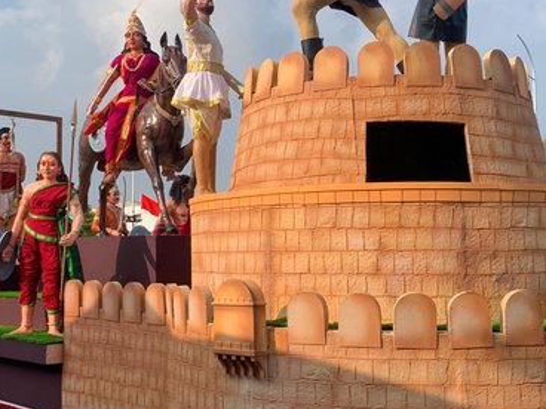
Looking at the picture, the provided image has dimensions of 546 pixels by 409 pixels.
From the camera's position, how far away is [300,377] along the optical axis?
5719 millimetres

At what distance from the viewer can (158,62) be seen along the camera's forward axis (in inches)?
440

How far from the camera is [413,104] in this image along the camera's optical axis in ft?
22.1

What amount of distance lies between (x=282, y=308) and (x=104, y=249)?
4.05m

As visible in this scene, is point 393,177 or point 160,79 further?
point 160,79

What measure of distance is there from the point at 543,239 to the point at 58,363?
5.33m

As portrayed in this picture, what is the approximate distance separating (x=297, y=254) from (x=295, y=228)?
0.21 metres

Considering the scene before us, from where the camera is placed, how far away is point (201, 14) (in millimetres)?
10003

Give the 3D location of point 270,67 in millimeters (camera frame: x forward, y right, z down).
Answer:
(7468, -20, -1297)

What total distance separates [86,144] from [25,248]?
332 cm

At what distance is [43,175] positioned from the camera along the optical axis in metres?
9.07

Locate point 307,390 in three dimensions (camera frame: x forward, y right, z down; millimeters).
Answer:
(5689, 254, 1355)

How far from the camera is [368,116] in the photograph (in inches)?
268

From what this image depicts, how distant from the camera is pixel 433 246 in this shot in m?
6.07

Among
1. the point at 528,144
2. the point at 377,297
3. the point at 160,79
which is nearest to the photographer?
the point at 377,297

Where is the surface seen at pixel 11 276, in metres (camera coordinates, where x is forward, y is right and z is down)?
(11.43, -3.80, 1.04)

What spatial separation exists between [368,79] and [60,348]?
179 inches

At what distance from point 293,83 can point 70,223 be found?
3.67m

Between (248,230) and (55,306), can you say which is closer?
(248,230)

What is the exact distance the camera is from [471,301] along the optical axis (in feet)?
17.7

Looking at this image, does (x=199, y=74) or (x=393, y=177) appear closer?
(x=393, y=177)

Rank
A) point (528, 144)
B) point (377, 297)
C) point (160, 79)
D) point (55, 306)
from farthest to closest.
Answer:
point (160, 79)
point (55, 306)
point (528, 144)
point (377, 297)

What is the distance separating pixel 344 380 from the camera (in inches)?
220
